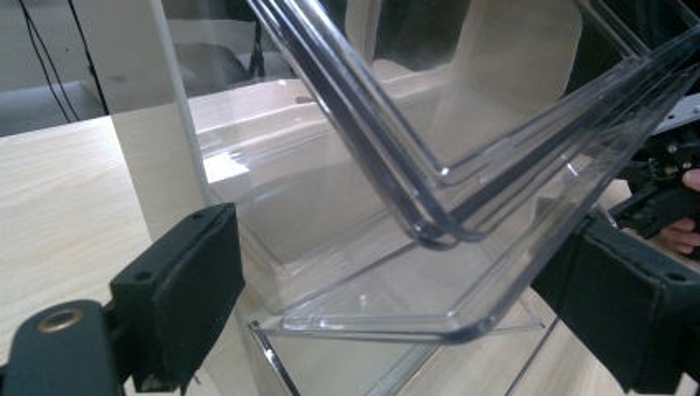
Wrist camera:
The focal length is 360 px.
[INFO] measured depth of point [672, 160]: 321 mm
[INFO] point [506, 362]-point [22, 207] closer to camera: point [506, 362]
[INFO] point [94, 111] camera distance: 1216 mm
[INFO] point [126, 218] z distance from camera: 304 mm
[INFO] point [659, 363] range from camera: 63 mm
[INFO] point [127, 228] camera range: 296 mm
